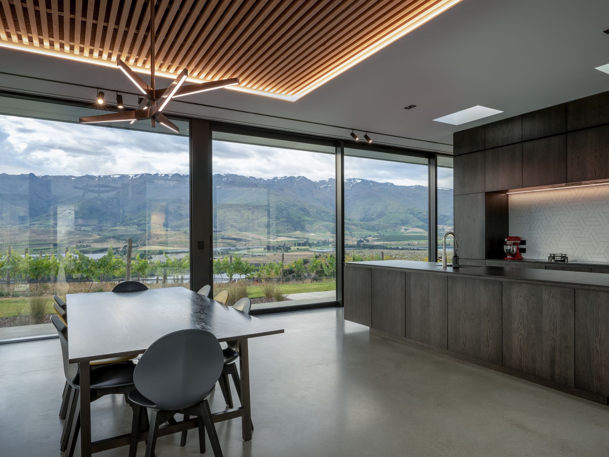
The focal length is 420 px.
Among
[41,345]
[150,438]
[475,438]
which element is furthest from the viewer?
[41,345]

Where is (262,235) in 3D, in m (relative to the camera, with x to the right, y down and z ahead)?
(-0.69, 0.13, 7.09)

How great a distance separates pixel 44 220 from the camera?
5635mm

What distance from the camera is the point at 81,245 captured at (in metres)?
5.81

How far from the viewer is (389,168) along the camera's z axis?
8.35m

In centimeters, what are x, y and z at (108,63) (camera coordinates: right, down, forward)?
(-199, -168, 453)

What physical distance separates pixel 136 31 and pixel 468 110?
4.82 metres

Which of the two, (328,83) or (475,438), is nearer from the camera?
(475,438)

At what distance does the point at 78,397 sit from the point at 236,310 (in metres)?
1.13

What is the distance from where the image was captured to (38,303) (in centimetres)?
551

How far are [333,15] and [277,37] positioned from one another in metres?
0.68

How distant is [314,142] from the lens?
746 centimetres

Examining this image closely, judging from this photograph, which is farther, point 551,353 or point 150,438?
point 551,353

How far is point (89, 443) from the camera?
2.24 m

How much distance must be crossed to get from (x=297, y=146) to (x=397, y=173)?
90.0 inches

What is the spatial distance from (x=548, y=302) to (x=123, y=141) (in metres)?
5.66

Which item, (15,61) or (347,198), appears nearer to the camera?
(15,61)

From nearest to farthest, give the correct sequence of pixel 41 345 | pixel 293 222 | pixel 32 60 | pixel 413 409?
pixel 413 409
pixel 32 60
pixel 41 345
pixel 293 222

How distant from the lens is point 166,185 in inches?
250

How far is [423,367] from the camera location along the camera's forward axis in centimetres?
396

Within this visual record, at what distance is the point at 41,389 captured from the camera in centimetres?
367

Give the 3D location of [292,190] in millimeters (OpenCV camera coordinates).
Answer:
(-185, -652, 7376)

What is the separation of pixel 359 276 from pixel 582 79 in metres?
3.47
